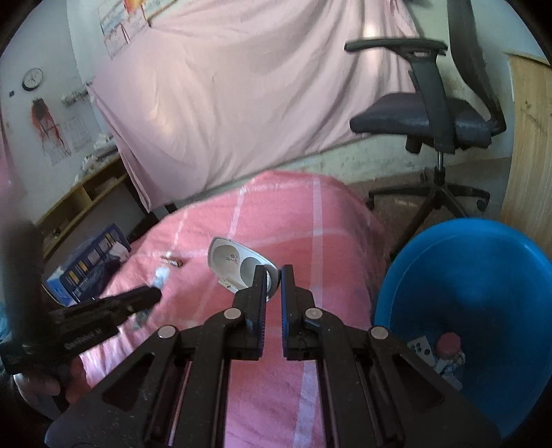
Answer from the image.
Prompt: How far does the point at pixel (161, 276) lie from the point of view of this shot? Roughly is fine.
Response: approximately 229 mm

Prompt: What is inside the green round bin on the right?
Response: The round bin is blue, not green, and it has a few small items in it.

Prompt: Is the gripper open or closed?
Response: It is nearly closed, with a narrow gap between its two fingers.

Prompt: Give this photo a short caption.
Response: Robot gripper at a cloth-covered table

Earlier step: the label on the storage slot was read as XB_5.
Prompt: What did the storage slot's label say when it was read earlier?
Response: XB_5

